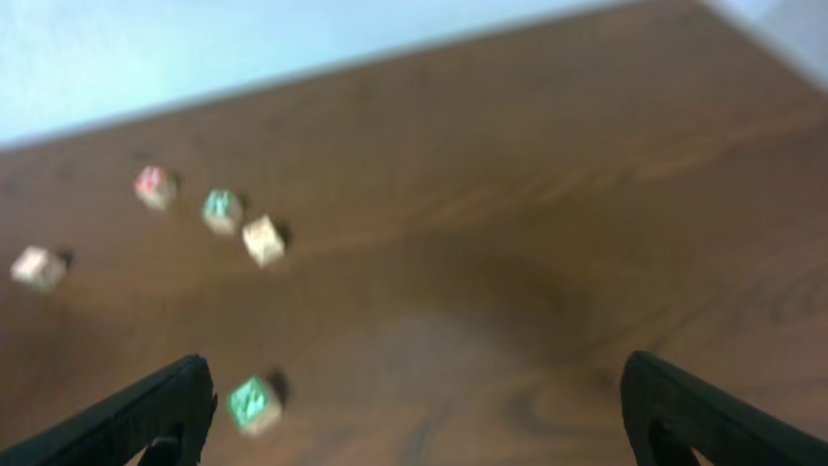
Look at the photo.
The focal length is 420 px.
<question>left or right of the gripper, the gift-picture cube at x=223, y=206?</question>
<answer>left</answer>
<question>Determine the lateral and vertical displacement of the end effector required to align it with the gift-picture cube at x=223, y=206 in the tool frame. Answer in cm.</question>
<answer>left 21.4, then down 10.0</answer>
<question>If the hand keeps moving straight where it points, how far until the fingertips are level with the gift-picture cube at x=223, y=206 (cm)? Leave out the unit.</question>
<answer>36.9</answer>
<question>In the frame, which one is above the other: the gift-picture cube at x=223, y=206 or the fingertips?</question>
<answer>the gift-picture cube at x=223, y=206</answer>
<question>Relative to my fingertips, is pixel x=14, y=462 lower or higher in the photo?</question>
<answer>lower</answer>
